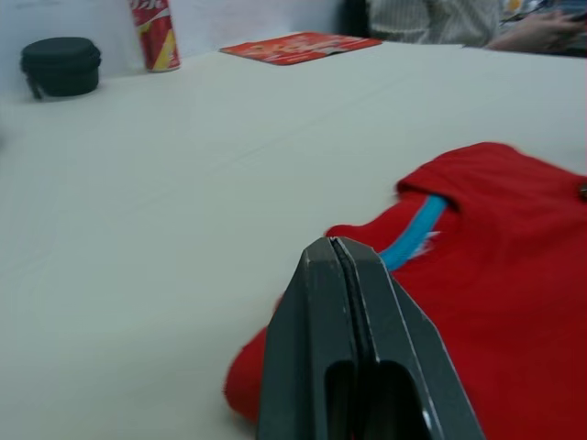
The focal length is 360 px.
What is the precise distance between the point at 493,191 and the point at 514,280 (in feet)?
0.248

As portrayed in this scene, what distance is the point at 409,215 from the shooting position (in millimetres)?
198

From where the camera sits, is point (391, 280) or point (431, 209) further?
point (431, 209)

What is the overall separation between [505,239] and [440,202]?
4.2 cm

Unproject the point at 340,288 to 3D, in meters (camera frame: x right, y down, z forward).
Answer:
(0.009, 0.013, 0.070)

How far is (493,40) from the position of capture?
849mm

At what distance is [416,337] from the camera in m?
0.062

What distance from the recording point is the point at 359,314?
0.065 meters

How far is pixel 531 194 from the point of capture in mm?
209

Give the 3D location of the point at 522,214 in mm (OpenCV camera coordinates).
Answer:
(125, -4, 193)

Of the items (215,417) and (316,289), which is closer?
(316,289)

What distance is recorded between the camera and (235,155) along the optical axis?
30.0 cm

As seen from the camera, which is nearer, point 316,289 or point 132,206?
point 316,289

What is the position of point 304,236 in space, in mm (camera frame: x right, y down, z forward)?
(7, 9, 206)

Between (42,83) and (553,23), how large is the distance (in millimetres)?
1030

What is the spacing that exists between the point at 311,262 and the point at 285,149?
238 mm

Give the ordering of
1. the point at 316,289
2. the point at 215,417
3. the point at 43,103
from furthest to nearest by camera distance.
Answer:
the point at 43,103 > the point at 215,417 > the point at 316,289

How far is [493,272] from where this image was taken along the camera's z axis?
0.161 metres

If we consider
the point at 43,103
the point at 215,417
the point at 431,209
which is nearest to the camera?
the point at 215,417

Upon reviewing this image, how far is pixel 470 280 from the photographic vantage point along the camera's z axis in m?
0.159

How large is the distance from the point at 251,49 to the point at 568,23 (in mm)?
727

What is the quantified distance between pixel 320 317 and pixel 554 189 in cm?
21.9

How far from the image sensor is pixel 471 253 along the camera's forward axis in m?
0.174
